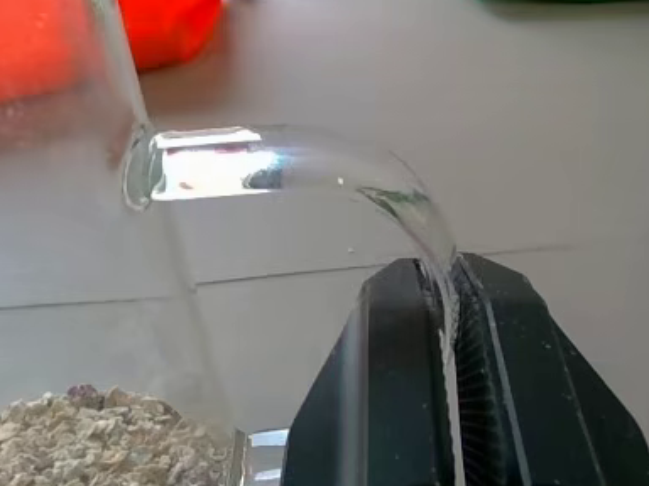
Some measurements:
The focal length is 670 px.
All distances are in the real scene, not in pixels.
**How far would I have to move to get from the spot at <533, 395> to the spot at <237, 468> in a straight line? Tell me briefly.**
My estimate is 9.4 cm.

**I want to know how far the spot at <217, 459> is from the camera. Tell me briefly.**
Depth: 13.9 cm.

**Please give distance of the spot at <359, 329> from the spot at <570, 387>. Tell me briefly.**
It's about 2.3 cm.

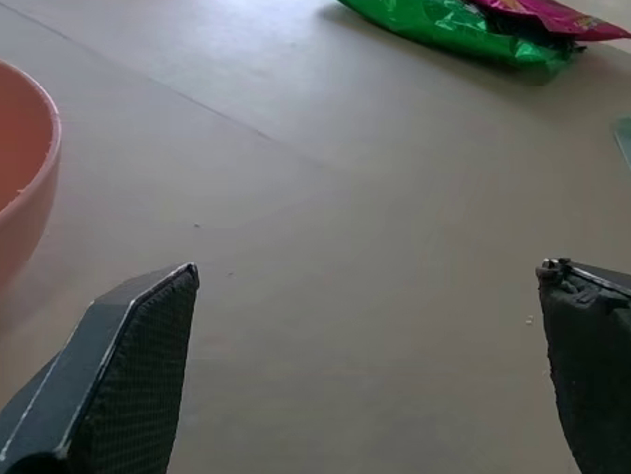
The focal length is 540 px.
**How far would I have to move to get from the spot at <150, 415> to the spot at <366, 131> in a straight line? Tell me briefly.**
My estimate is 25.7 cm.

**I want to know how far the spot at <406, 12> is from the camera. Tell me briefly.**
Depth: 42.7 cm.

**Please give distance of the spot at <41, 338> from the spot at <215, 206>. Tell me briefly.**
It's about 9.1 cm.

